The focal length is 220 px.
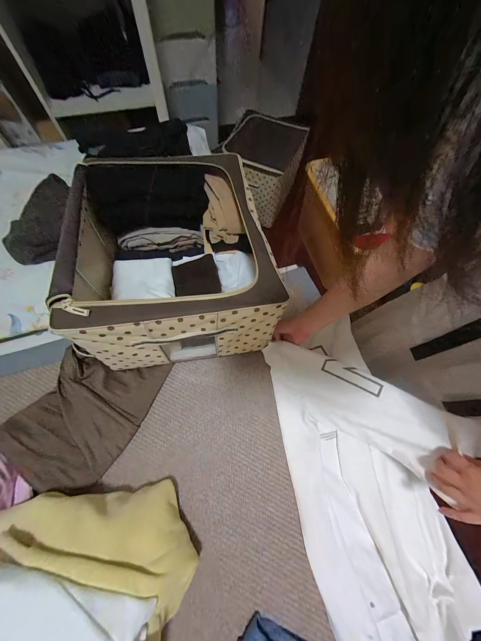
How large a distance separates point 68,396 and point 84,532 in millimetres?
259

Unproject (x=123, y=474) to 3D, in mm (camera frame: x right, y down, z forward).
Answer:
(-250, 329, 472)

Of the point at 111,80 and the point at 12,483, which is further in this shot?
the point at 111,80

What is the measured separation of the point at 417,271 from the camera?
43.3 cm

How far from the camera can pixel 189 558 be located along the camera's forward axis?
0.376 metres

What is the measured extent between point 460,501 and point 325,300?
1.298ft

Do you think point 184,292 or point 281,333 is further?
point 184,292

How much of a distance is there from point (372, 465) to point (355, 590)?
0.217 metres

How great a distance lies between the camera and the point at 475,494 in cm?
32.6

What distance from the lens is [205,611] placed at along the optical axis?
407 mm

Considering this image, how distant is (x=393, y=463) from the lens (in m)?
0.492

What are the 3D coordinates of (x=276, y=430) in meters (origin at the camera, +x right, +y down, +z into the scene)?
(0.087, 0.265, 0.530)

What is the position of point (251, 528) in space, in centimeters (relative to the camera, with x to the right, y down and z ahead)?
(2.2, 43.1, 45.8)

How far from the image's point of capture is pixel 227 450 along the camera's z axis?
509mm

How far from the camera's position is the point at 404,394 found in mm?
448

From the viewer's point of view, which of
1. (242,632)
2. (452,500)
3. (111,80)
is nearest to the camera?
(452,500)

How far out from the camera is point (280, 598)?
1.371 feet

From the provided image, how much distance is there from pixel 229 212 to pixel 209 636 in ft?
2.859

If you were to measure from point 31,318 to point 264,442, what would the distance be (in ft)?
2.347

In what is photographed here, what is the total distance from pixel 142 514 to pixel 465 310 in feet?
2.322

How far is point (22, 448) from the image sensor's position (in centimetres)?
43.0

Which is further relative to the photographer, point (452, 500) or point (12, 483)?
point (12, 483)

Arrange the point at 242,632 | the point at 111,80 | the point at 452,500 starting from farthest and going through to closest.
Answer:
the point at 111,80, the point at 242,632, the point at 452,500
